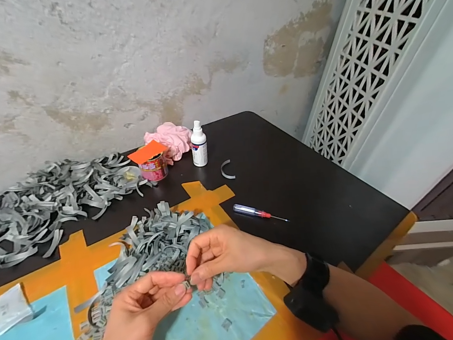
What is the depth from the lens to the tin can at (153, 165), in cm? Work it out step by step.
Edge pixels: (141, 174), (166, 164)
Actual size across the line of sight ≈ 6.8 cm
Apparent size = sqrt((166 - 141)^2 + (174 - 164)^2) = 27 px
Focal length ≈ 210 px
Distance from the camera = focal length * actual size / apparent size = 210 * 6.8 / 27 = 52.9 cm
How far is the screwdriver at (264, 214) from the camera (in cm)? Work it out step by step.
Edge pixels: (233, 207), (289, 220)
Actual size across the line of sight ≈ 12.6 cm
Apparent size = sqrt((289 - 233)^2 + (220 - 207)^2) = 57 px
Distance from the camera = focal length * actual size / apparent size = 210 * 12.6 / 57 = 46.4 cm
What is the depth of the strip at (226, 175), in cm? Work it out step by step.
Edge pixels: (225, 160), (231, 179)
Actual size across the line of sight ≈ 5.4 cm
Apparent size = sqrt((231 - 225)^2 + (179 - 160)^2) = 20 px
Distance from the camera = focal length * actual size / apparent size = 210 * 5.4 / 20 = 56.7 cm
